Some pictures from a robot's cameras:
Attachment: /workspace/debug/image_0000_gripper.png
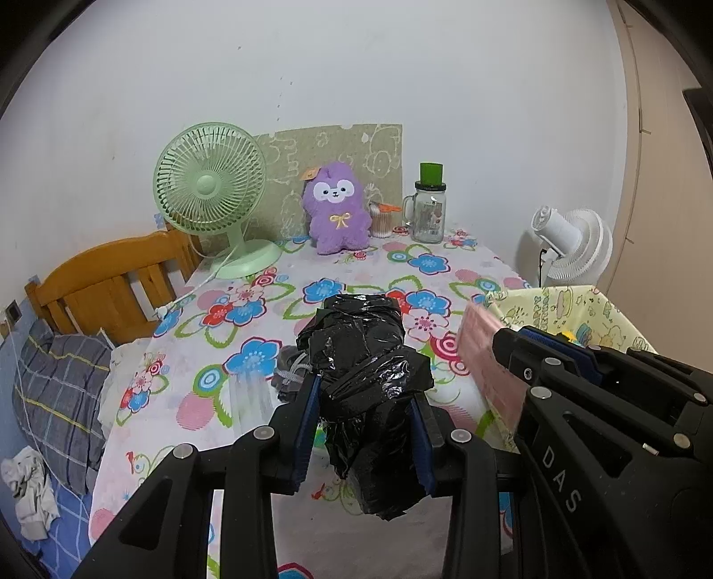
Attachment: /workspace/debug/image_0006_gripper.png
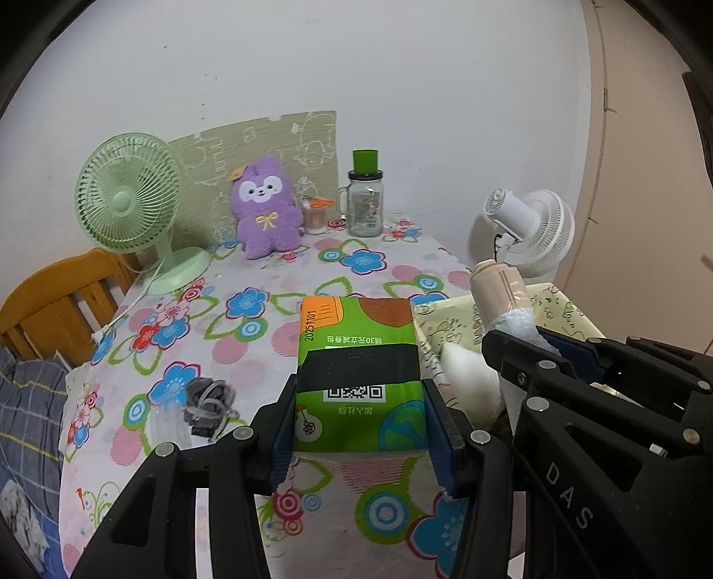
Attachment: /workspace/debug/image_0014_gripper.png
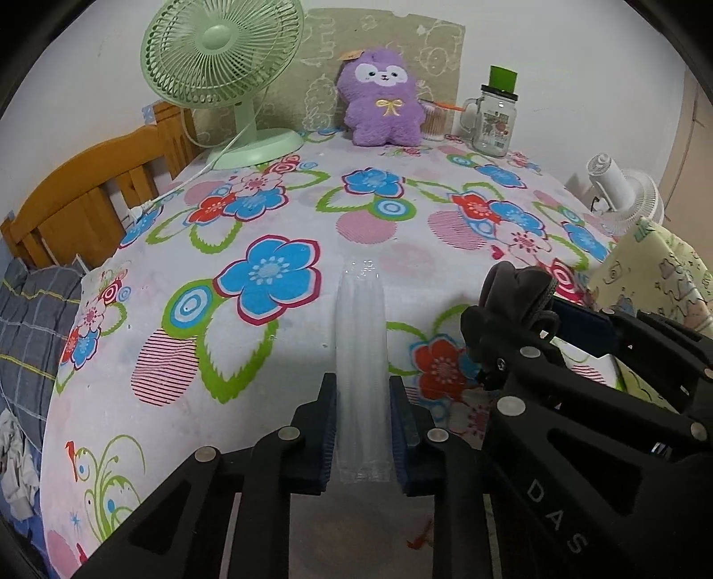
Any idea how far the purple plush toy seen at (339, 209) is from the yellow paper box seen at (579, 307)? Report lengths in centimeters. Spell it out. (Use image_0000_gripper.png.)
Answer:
Forty-nine centimetres.
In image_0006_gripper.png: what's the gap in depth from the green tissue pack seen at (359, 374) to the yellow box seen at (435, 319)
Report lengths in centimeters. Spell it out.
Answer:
Fourteen centimetres.
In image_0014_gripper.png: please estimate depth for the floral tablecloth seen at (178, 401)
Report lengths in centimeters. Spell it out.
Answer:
Thirteen centimetres.
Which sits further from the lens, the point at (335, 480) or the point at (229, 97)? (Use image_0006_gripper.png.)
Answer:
The point at (229, 97).
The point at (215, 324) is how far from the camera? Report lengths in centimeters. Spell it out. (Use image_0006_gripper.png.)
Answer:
Thirty-seven centimetres.
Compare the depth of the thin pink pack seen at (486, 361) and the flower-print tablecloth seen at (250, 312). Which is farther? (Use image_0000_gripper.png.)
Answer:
The flower-print tablecloth.
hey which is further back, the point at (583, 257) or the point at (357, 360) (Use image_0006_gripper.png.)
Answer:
The point at (583, 257).
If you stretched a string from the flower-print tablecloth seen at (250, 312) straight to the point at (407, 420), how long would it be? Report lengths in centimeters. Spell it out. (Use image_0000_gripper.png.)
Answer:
Forty centimetres.
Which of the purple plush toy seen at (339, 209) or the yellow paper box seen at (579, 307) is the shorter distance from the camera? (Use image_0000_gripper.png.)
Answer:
The yellow paper box.
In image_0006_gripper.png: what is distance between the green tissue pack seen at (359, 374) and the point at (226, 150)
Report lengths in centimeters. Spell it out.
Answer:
Sixty-two centimetres.
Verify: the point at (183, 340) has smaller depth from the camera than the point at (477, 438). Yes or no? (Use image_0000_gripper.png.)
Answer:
No.
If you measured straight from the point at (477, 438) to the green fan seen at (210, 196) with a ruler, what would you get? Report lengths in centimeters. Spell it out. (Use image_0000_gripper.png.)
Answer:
Fifty centimetres.
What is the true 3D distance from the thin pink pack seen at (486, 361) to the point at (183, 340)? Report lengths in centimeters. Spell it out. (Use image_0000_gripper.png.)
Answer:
Forty-three centimetres.
